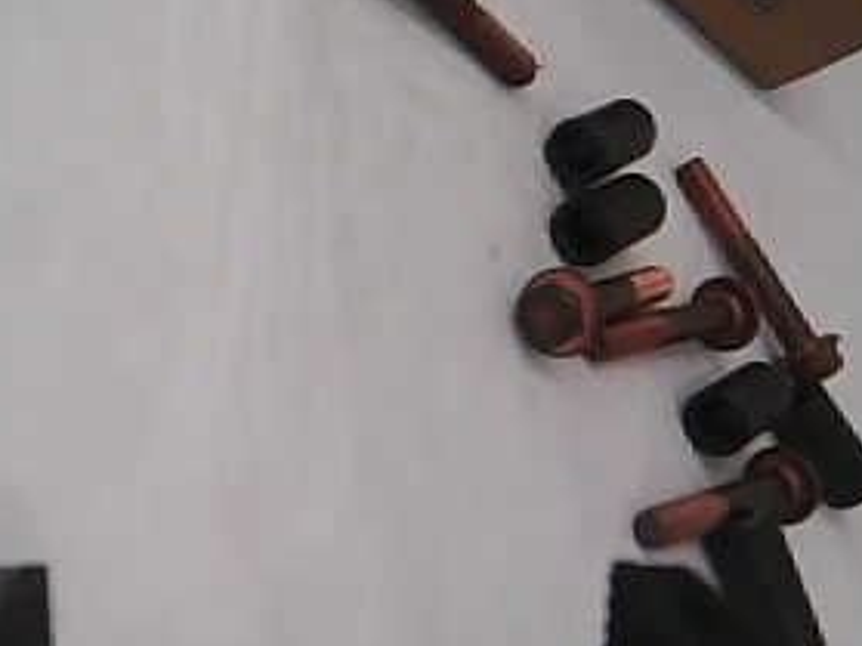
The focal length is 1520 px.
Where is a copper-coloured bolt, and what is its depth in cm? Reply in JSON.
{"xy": [814, 353], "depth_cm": 43.6}
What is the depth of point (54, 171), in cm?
25.8
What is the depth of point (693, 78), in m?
0.482
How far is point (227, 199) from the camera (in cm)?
28.8
